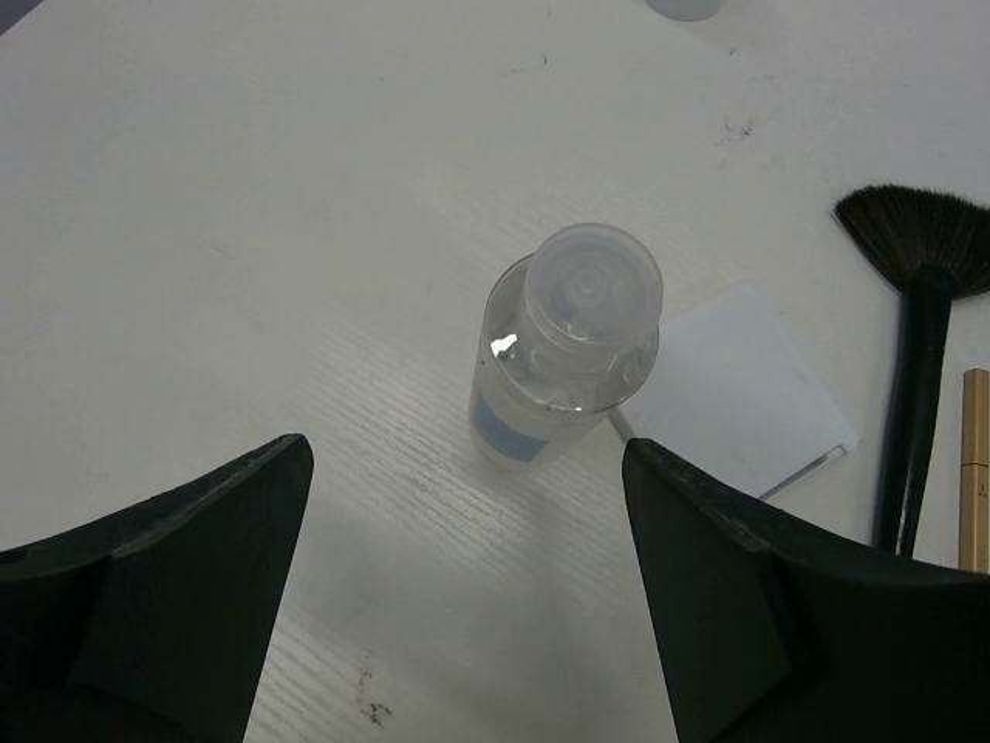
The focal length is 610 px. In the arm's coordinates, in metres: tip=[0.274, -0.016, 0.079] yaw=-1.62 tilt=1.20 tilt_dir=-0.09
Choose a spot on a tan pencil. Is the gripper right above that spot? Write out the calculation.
Tan pencil: at (975, 514)
Where the gripper would land: (453, 488)
Offset right in the picture: about 0.195 m
Offset up in the picture: about -0.006 m
Picture right, in the arm's axes = (cos(yaw), sin(yaw)) = (cos(-1.62), sin(-1.62)) = (-0.049, -0.999)
Picture up, in the arm's axes = (-sin(yaw), cos(yaw)) = (0.999, -0.049)
Move = offset right * picture right + offset up * picture up = 0.195 * (-0.049, -0.999) + (-0.006) * (0.999, -0.049) = (-0.016, -0.195) m
Target = tip + move = (0.274, -0.016) + (-0.016, -0.195) = (0.258, -0.211) m
Distance to move = sqrt((-0.016)^2 + (-0.195)^2) = 0.196 m
Lined up (within 0.02 m)? 0.196 >= 0.02, so no
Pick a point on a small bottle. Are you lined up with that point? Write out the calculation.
Small bottle: at (573, 316)
Where the gripper would land: (453, 488)
Offset right in the picture: about 0.017 m
Offset up in the picture: about 0.018 m
Picture right, in the arm's axes = (cos(yaw), sin(yaw)) = (cos(-1.62), sin(-1.62)) = (-0.049, -0.999)
Picture up, in the arm's axes = (-sin(yaw), cos(yaw)) = (0.999, -0.049)
Move = offset right * picture right + offset up * picture up = 0.017 * (-0.049, -0.999) + 0.018 * (0.999, -0.049) = (0.017, -0.018) m
Target = tip + move = (0.274, -0.016) + (0.017, -0.018) = (0.291, -0.034) m
Distance to move = sqrt(0.017^2 + (-0.018)^2) = 0.025 m
Lined up (within 0.02 m)? 0.025 >= 0.02, so no
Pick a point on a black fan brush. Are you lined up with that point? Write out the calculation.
Black fan brush: at (925, 239)
Where the gripper would land: (453, 488)
Offset right in the picture: about 0.193 m
Offset up in the picture: about 0.105 m
Picture right, in the arm's axes = (cos(yaw), sin(yaw)) = (cos(-1.62), sin(-1.62)) = (-0.049, -0.999)
Picture up, in the arm's axes = (-sin(yaw), cos(yaw)) = (0.999, -0.049)
Move = offset right * picture right + offset up * picture up = 0.193 * (-0.049, -0.999) + 0.105 * (0.999, -0.049) = (0.095, -0.198) m
Target = tip + move = (0.274, -0.016) + (0.095, -0.198) = (0.369, -0.214) m
Distance to move = sqrt(0.095^2 + (-0.198)^2) = 0.220 m
Lined up (within 0.02 m)? 0.220 >= 0.02, so no
